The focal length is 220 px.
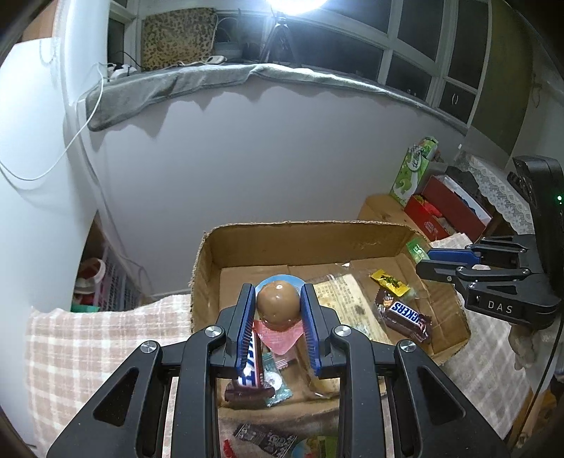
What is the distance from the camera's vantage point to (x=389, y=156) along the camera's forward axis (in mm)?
711

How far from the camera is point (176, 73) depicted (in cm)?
33.3

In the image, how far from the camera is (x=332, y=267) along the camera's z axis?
25.9 cm

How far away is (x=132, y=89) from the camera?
312mm

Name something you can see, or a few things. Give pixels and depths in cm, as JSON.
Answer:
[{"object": "cardboard box", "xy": [300, 240], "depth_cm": 23.3}, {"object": "brown ball-shaped candy", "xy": [277, 305], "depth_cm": 11.2}, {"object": "yellow sachet", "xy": [390, 282], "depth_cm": 23.2}]

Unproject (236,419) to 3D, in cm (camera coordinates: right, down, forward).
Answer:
(-2.7, 12.0, 10.1)

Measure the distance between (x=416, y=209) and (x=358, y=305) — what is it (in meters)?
0.750

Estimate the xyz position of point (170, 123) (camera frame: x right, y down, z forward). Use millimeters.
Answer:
(-251, -258, 412)

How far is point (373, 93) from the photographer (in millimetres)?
505

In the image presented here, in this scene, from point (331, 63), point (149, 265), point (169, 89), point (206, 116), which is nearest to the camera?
point (169, 89)

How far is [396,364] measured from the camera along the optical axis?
61 mm

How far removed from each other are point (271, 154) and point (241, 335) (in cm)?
55.5

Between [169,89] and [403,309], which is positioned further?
[169,89]

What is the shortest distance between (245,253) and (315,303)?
0.463ft

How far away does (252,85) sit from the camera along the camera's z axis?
1.360ft

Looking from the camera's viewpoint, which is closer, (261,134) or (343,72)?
(261,134)

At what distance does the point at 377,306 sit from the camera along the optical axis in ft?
0.683

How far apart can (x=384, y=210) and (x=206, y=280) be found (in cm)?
78.5
